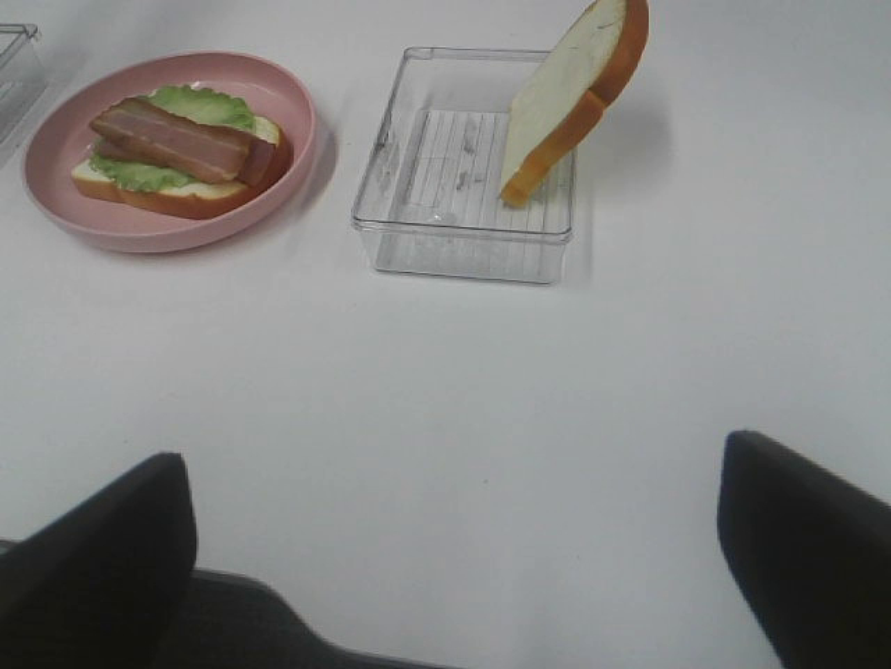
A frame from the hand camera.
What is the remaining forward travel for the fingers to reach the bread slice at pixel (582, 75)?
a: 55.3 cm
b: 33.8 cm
b
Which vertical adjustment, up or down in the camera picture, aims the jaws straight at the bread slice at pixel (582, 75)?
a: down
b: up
b
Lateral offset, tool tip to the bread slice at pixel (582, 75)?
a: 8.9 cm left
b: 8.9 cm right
b
